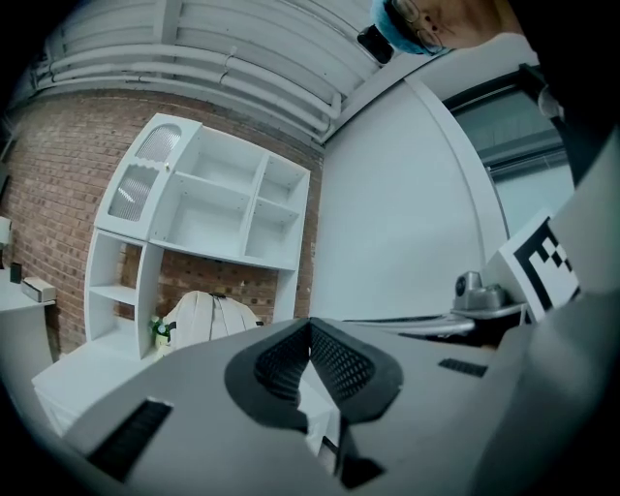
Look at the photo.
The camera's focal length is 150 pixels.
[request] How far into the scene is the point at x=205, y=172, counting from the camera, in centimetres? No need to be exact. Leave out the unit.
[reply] 75
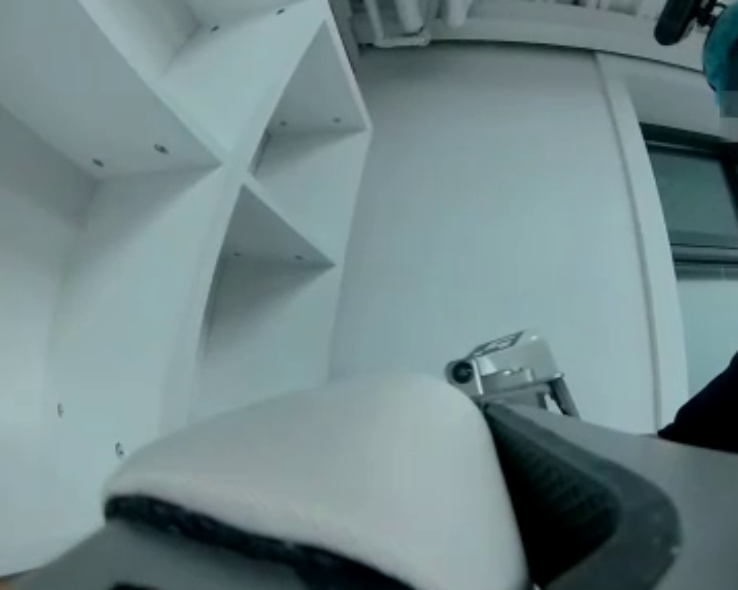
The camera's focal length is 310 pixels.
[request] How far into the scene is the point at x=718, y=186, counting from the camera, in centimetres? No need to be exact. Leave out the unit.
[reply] 90
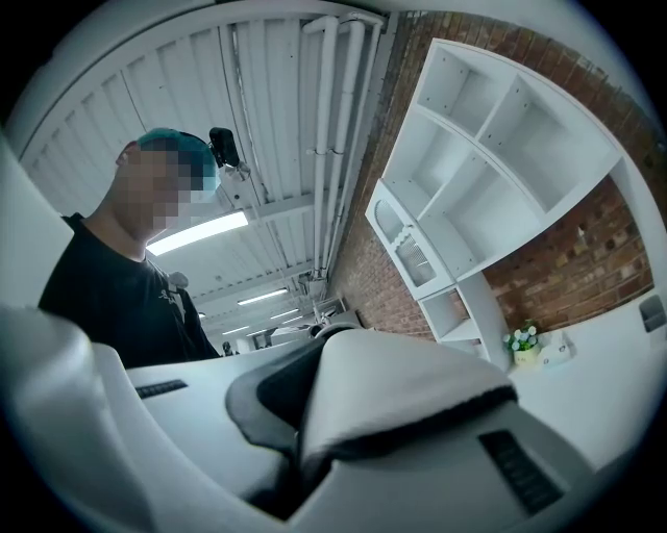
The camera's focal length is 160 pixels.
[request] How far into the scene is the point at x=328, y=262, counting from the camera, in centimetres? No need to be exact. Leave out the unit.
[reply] 317
